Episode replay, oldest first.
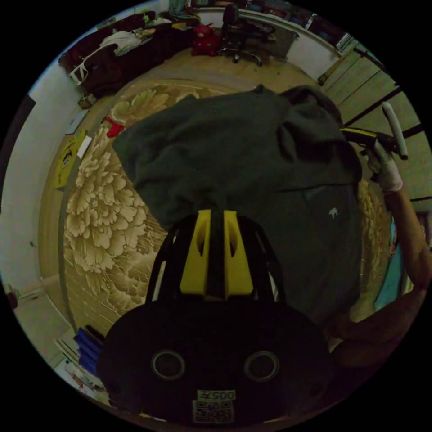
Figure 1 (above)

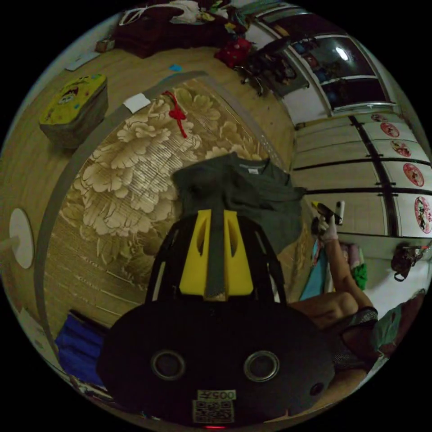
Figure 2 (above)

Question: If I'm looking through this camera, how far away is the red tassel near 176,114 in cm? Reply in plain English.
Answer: 26.5 cm.

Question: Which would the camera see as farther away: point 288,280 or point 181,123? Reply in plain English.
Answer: The more distant is point 288,280.

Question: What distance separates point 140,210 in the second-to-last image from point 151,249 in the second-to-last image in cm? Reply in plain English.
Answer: That's roughly 7.7 cm.

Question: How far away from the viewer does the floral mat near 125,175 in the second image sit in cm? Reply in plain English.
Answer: About 22.0 cm from the camera.

